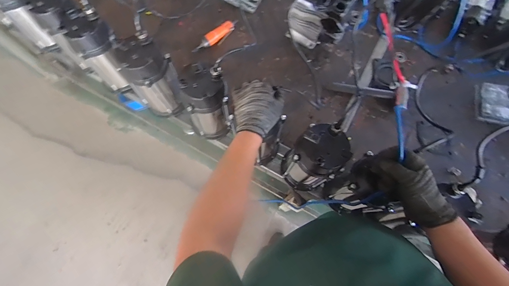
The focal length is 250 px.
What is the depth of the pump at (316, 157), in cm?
68.4
